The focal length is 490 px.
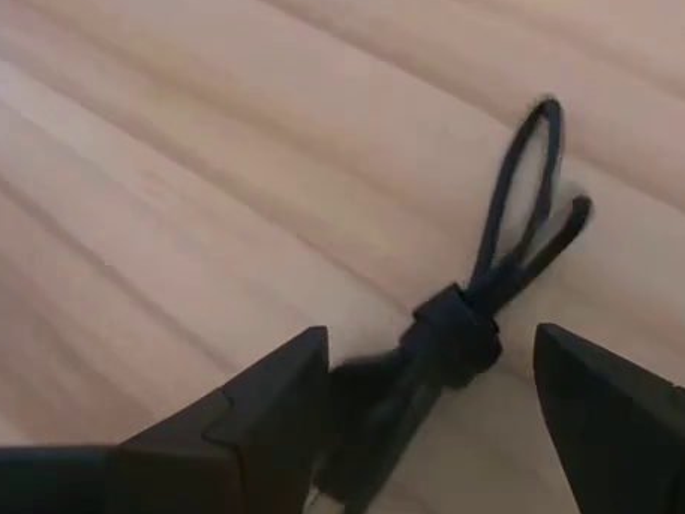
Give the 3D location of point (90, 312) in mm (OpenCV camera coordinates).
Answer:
(-74, 17, 152)

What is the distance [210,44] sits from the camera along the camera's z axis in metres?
0.160

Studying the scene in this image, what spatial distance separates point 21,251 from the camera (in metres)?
0.164

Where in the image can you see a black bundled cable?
(456, 333)

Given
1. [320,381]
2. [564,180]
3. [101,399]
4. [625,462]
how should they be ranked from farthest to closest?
[101,399]
[564,180]
[320,381]
[625,462]

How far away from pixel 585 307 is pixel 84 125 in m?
0.162

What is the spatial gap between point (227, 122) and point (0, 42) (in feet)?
0.325

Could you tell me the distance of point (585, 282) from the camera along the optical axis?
11.4 centimetres

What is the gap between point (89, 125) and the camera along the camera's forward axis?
16.7cm

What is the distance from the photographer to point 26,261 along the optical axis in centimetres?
16.3

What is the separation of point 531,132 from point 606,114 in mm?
20

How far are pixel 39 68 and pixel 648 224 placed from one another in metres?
0.199

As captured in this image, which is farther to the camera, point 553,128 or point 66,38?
point 66,38

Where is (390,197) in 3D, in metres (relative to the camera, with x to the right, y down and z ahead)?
(0.013, -0.016, 0.133)

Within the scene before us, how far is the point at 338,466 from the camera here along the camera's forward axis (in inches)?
4.68

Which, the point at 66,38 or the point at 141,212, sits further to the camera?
the point at 66,38

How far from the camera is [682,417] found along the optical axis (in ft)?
0.201

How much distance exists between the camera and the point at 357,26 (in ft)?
0.483
